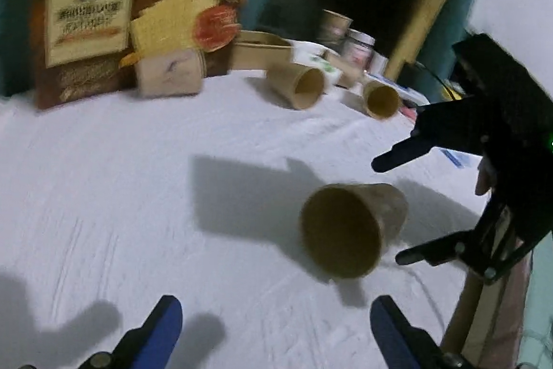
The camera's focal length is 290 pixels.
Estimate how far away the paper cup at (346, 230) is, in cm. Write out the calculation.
True size ≈ 8.0 cm
Endpoints: (302, 231), (400, 230)
Size in the image = √((400 - 302)² + (231 - 230)²) = 98 px
Distance = focal length · true size / size in the image = 290 · 8.0 / 98 = 23.7 cm
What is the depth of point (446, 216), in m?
0.353
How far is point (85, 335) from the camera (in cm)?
14.6
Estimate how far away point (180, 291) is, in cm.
18.9
